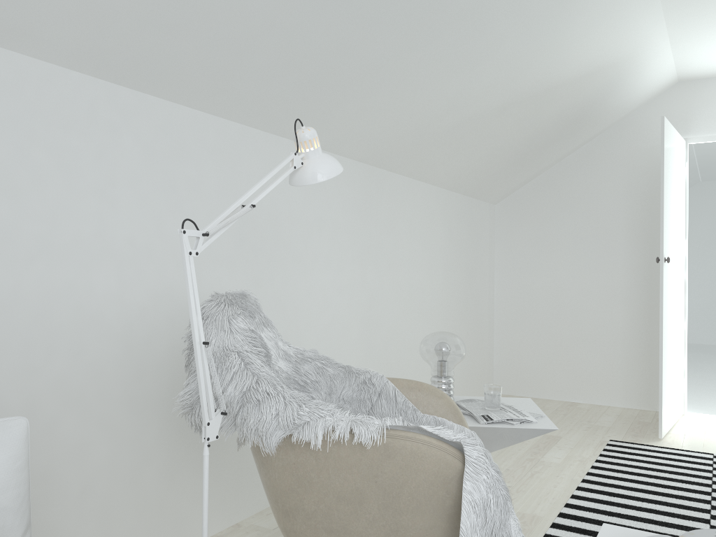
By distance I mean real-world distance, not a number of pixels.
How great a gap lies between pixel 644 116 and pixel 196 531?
4302 mm

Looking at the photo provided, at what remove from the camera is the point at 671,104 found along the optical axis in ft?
15.4

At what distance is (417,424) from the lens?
1.92 metres

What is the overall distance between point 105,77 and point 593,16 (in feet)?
7.79

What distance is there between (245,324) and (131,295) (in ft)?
2.08

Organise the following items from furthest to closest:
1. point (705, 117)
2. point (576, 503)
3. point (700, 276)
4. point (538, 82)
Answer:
point (700, 276)
point (705, 117)
point (538, 82)
point (576, 503)

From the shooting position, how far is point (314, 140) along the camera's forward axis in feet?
4.99

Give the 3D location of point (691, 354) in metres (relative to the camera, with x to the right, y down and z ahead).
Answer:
(4.42, 1.13, 8.21)

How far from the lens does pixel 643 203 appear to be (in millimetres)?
4767

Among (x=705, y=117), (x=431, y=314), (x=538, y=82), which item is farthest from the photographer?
(x=705, y=117)

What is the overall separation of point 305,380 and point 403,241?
6.74 ft

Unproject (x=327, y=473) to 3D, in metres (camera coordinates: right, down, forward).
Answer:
(-0.07, 0.46, 1.40)

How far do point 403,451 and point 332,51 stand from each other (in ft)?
5.30

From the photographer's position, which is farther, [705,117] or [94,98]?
[705,117]

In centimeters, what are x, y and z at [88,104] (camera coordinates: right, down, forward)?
(-83, -51, 192)

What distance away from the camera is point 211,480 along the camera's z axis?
7.85ft

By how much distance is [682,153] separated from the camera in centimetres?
445

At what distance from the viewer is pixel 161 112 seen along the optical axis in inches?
85.4

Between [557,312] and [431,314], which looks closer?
[431,314]

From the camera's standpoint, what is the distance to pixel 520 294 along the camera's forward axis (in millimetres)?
5240

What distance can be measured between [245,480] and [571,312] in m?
3.34

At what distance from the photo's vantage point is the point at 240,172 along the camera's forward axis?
8.28 feet
